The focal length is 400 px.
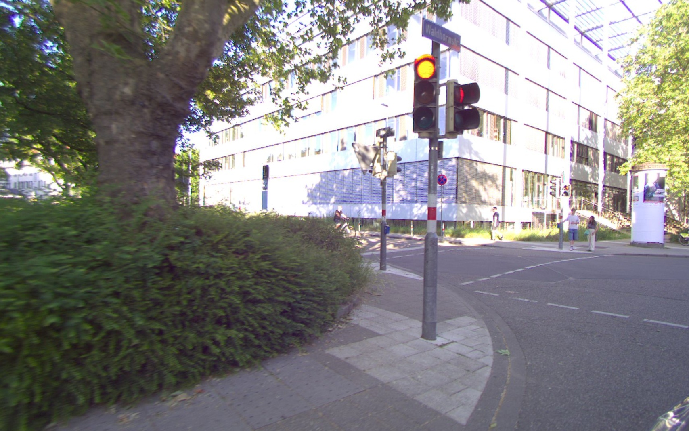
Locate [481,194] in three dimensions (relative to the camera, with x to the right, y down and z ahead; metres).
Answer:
(10.12, -1.45, 29.40)

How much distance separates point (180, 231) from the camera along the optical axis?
3369mm

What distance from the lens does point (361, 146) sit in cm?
987

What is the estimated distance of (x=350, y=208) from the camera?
36090mm

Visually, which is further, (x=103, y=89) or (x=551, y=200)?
(x=551, y=200)

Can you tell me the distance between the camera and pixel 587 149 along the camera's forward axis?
4300cm

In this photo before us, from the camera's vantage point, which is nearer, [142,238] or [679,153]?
[142,238]

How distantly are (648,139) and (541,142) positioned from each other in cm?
858

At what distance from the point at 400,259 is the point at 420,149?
18.8 meters

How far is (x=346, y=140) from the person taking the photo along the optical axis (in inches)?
1455

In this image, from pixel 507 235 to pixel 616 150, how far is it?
118ft

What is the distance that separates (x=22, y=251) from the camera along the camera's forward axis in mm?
2856

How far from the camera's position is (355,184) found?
35.8 meters

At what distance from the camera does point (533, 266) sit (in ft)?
35.1

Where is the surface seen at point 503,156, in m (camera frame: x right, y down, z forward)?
(12.33, -4.40, 30.98)

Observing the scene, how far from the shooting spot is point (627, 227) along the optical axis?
29332 millimetres

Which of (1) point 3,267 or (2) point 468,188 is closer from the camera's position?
(1) point 3,267

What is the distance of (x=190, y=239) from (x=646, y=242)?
2353 cm

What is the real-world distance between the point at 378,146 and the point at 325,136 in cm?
2978

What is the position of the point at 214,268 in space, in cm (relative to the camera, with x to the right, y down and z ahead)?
(-107, 42, 332)

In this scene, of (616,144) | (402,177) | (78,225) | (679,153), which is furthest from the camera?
(616,144)

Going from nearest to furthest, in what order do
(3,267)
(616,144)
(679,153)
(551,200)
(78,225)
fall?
1. (3,267)
2. (78,225)
3. (679,153)
4. (551,200)
5. (616,144)

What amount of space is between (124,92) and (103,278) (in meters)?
1.59
